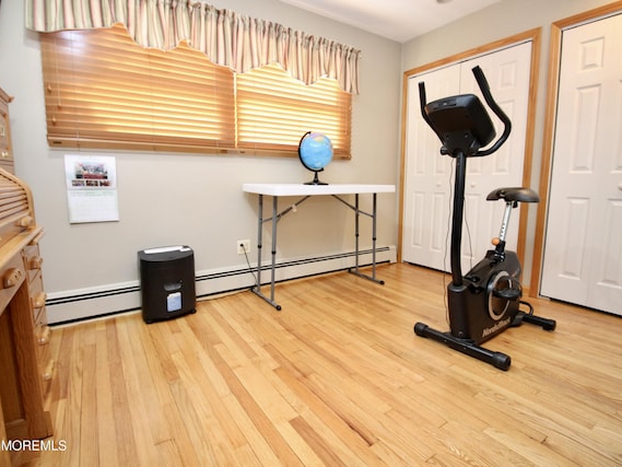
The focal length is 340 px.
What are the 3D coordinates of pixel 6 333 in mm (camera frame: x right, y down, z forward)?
(-978, 319, 1083)

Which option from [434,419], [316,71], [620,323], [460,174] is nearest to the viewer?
[434,419]

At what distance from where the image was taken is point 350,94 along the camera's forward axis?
323 centimetres

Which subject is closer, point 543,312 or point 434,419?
point 434,419

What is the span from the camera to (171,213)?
2440mm

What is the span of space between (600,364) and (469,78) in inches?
92.3

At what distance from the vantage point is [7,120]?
1713 millimetres

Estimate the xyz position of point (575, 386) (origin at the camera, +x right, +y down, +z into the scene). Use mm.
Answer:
(1188, 687, 1546)

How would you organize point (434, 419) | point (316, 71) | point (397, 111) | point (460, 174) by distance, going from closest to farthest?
point (434, 419), point (460, 174), point (316, 71), point (397, 111)

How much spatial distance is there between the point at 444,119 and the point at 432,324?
49.6 inches

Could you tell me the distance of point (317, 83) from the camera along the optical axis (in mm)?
3016

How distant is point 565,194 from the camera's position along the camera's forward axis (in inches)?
97.1

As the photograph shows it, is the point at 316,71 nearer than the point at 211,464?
No

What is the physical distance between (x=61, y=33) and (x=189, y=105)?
784 millimetres

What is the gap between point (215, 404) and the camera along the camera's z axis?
1.41m

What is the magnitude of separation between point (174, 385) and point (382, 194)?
106 inches

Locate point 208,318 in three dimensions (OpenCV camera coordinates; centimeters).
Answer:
(-68, 57, 226)

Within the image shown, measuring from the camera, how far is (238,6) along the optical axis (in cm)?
250

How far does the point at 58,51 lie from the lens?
1.98 metres

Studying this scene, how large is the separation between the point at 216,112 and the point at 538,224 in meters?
2.57

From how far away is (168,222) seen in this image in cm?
244

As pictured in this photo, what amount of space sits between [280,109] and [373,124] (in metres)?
1.07

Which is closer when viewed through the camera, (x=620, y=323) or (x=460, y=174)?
(x=460, y=174)
